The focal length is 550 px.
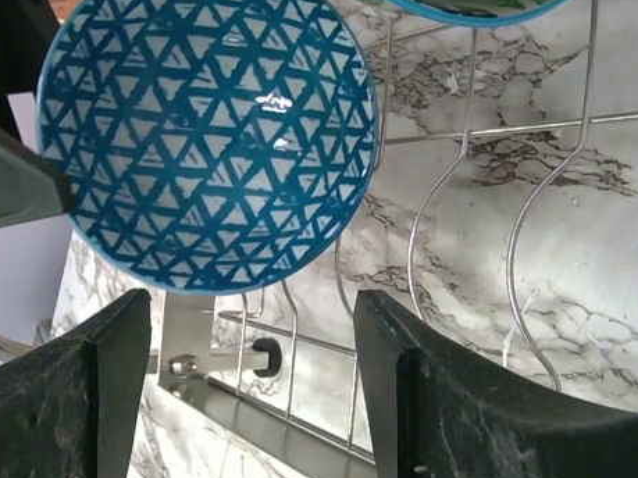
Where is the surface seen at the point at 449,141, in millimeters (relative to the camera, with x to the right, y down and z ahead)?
(58, -44, 248)

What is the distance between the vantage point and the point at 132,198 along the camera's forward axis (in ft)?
0.688

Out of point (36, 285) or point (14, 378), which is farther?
point (36, 285)

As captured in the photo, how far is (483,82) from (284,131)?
0.089 meters

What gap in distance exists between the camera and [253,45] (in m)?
0.211

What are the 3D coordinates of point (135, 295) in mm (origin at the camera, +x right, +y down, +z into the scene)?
(-46, 14, 134)

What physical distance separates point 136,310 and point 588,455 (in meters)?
0.105

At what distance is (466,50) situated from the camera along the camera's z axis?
245 millimetres

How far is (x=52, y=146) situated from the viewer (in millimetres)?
178

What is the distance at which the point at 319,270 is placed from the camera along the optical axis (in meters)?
0.303

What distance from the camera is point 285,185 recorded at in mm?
219

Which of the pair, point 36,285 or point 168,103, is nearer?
point 168,103

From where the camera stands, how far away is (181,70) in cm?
21.3

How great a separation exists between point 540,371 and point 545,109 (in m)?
0.100

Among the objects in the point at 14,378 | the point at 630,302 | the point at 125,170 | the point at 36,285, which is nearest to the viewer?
the point at 14,378

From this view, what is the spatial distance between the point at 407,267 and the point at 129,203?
0.410 ft

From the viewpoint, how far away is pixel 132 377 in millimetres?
127

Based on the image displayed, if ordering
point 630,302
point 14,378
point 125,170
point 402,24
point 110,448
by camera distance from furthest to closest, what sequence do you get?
point 402,24 → point 125,170 → point 630,302 → point 110,448 → point 14,378

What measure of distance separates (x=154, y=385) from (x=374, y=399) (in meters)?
0.351

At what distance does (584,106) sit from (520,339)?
3.52 inches

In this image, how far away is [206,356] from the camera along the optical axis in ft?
0.948

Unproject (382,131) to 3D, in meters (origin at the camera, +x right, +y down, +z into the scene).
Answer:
(0.032, -0.054, 0.277)

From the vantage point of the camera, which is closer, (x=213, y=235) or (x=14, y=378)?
(x=14, y=378)
